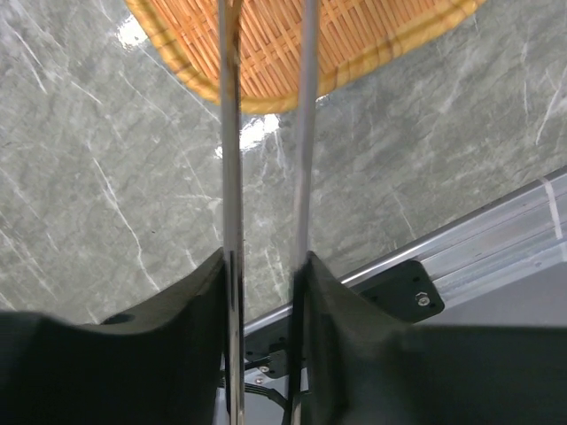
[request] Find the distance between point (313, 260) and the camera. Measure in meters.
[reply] 0.13 meters
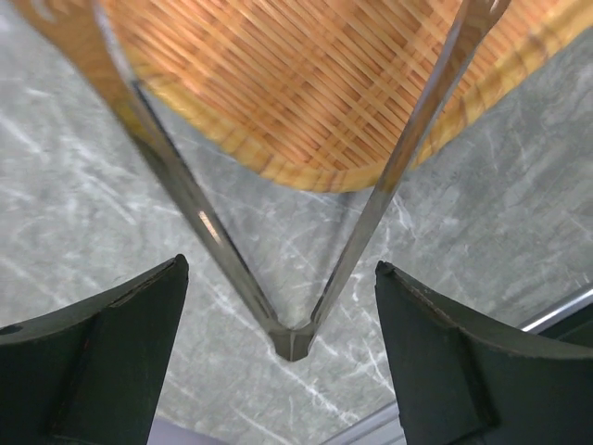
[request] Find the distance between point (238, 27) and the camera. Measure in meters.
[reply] 0.14 meters
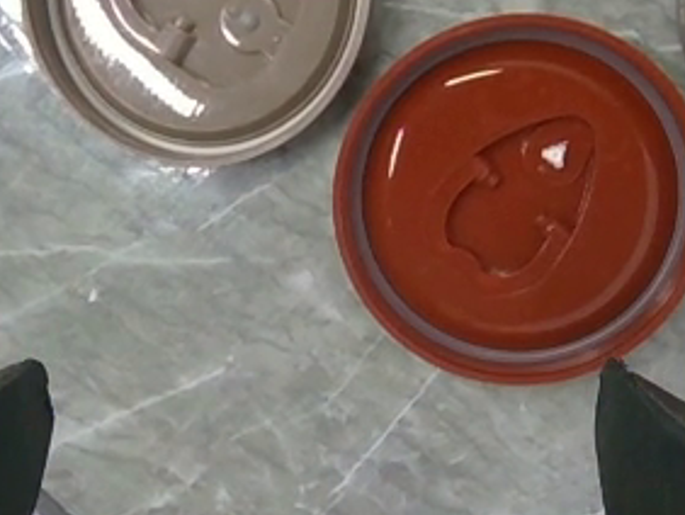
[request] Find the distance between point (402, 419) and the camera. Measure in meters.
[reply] 0.34 meters
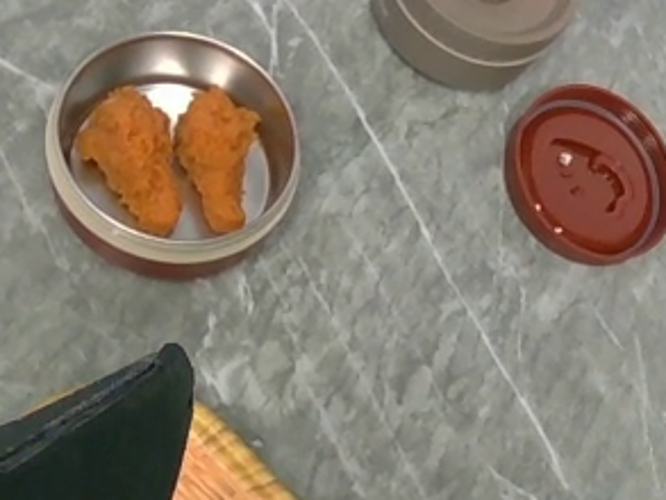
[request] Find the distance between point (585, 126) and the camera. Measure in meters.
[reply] 0.55 meters
